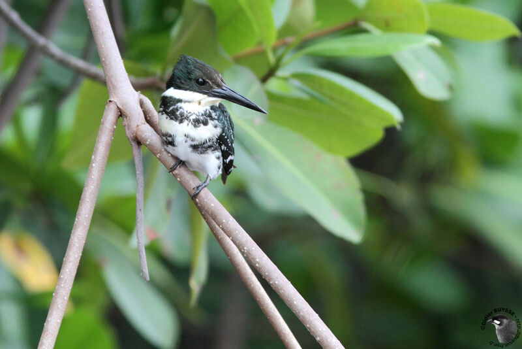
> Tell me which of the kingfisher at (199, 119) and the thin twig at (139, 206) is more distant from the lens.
kingfisher
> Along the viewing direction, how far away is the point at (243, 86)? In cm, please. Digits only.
78
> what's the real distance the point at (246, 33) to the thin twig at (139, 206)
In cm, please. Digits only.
28
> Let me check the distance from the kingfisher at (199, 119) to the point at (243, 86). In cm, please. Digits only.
5
